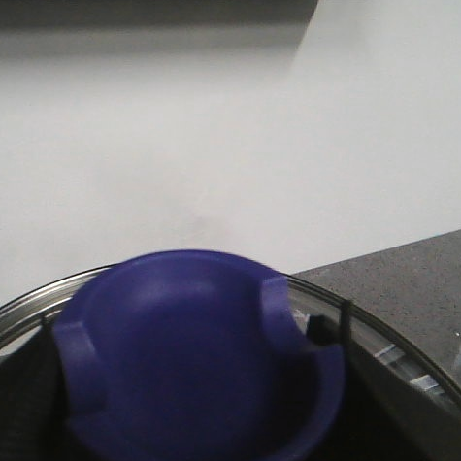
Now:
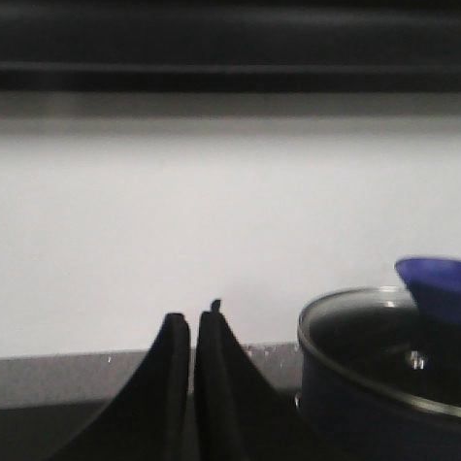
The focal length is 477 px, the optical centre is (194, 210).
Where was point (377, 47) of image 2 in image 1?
out of view
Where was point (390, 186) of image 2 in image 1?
[203, 125]
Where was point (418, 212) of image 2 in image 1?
[238, 153]
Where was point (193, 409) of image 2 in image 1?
on the gripper
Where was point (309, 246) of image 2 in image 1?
[105, 213]
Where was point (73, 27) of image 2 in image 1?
out of view
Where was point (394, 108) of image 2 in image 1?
[202, 16]
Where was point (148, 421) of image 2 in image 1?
on the gripper
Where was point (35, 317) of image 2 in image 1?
out of view
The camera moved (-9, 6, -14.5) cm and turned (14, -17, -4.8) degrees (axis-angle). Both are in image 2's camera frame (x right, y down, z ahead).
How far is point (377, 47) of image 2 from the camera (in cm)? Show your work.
Same point in image 1: out of view, so can't triangulate
Depth by eye ≈ 47.6 cm
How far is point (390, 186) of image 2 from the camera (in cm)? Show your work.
Same point in image 1: (203, 125)
Lens distortion: small
Without the rotation = (203, 125) rotated by (-14, 17, 4.8) degrees = (352, 249)
Shift in y = 249 − 186 = 63 px
Pixels from centre = 249 − 210 = 39 px
Depth = (focal length × move down − pixels from centre × move ahead) ÷ shift = (477 × 6 − 39 × (-14.5)) ÷ 63 = (2862 − (-565.5)) ÷ 63 = 3427.5 ÷ 63 = 54.4 cm
